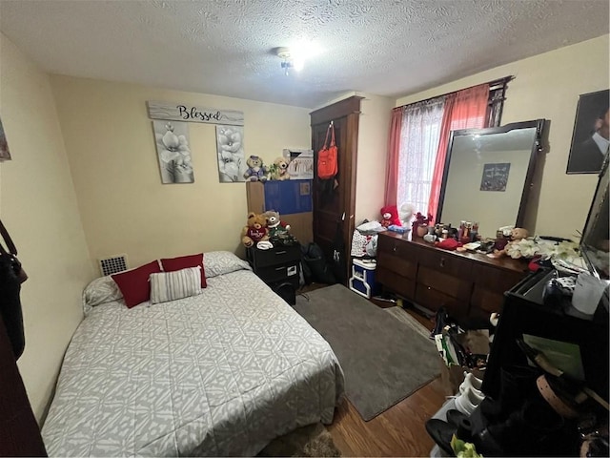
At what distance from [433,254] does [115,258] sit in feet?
9.74

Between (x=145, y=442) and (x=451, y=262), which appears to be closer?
(x=145, y=442)

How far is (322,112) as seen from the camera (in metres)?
2.87

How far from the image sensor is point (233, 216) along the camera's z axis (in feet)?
9.18

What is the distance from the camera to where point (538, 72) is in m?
1.72

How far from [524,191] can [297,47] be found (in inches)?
77.9

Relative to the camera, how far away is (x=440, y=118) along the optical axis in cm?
230

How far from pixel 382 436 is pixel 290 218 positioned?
91.8 inches

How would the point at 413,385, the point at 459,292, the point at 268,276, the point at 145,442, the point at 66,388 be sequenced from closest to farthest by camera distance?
1. the point at 145,442
2. the point at 66,388
3. the point at 413,385
4. the point at 459,292
5. the point at 268,276

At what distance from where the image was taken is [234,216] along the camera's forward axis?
9.20 feet

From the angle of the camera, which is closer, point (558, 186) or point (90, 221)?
point (558, 186)

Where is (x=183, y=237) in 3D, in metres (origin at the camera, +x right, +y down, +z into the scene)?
(-1.32, 0.09, 2.56)

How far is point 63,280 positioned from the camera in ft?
5.18

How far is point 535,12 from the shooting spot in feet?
4.02

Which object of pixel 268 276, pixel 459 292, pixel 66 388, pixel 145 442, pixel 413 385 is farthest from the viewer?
pixel 268 276

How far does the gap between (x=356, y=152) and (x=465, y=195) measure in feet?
3.74

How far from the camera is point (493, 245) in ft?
6.39

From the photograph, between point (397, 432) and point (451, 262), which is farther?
point (451, 262)

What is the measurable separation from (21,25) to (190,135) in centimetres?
123

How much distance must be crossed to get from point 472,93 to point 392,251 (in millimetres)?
1551

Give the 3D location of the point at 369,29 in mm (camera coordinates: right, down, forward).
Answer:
(364, -1129, 1339)

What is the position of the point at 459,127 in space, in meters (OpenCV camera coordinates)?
(1.41, -0.93, 2.16)

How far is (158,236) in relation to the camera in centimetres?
245
